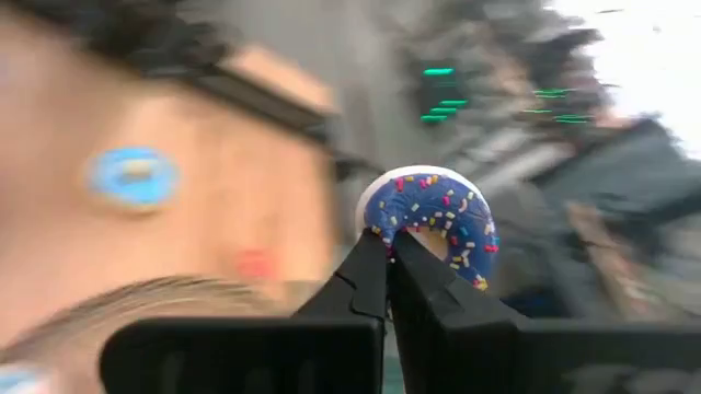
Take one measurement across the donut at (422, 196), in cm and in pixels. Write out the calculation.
Physical size: about 4.5 cm
Edge pixels: (370, 186), (497, 244)
Size in pixels = sqrt((497 - 370)^2 + (244 - 186)^2) = 140 px
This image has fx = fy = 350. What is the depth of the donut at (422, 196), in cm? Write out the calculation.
Distance = focal length * physical size / size in pixels = 350 * 4.5 / 140 = 11.2 cm
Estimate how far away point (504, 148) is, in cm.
271.5
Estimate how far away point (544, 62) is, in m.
2.697
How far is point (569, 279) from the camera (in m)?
2.299
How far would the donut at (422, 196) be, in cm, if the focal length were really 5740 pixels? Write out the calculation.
Distance = focal length * physical size / size in pixels = 5740 * 4.5 / 140 = 184.5 cm
